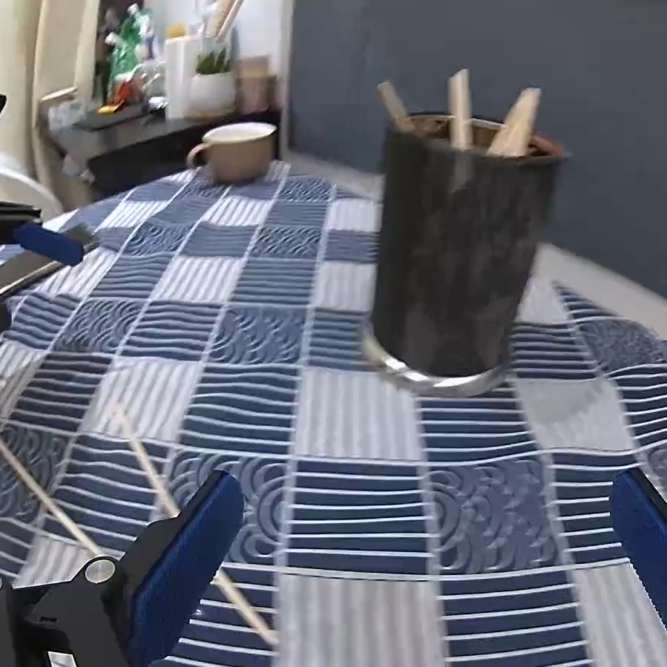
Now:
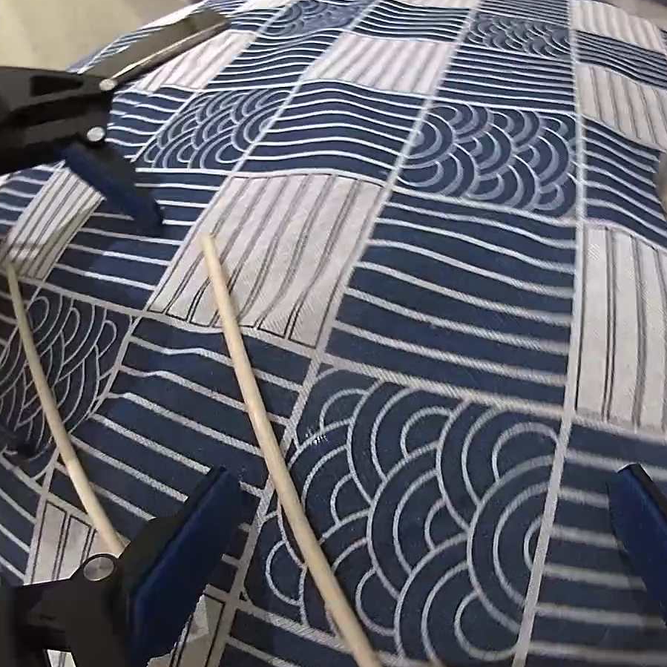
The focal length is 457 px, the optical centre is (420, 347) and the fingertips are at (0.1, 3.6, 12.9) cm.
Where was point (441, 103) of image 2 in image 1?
[232, 306]
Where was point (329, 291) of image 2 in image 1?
[177, 417]
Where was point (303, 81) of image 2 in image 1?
[150, 300]
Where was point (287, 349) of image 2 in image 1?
[159, 444]
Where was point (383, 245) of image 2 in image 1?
[202, 395]
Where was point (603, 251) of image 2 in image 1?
[314, 382]
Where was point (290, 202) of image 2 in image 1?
[151, 375]
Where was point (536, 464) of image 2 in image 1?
[279, 479]
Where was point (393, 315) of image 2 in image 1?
[208, 424]
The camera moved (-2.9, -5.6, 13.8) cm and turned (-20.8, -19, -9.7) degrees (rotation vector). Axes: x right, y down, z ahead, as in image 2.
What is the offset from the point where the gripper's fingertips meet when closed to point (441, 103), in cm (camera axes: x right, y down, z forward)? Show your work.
Same point in image 1: (232, 306)
Lens distortion: too large to triangulate
Depth by eye ~ 19.7 cm
Right of the camera ~ 1.0 cm
Down from the camera ~ -11.7 cm
Offset = (right, down, depth) - fingertips = (1.0, -11.7, 19.7) - (0.1, 3.6, 12.9) = (0.9, -15.3, 6.8) cm
Would the fingertips close on that exact spot? no
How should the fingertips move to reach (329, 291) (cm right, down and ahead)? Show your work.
Same point in image 1: (177, 417)
Lens distortion: too large to triangulate
Depth by eye ~ 14.3 cm
Right of the camera = (x - centre x) * depth / focal length = (329 - 420) * 14.3 / 457 = -2.8 cm
Down from the camera = (y - centre y) * depth / focal length = (291 - 347) * 14.3 / 457 = -1.8 cm
Offset = (right, down, depth) - fingertips = (-2.8, -1.8, 14.3) - (0.1, 3.6, 12.9) = (-2.9, -5.4, 1.4) cm
Would the fingertips close on that exact spot? no
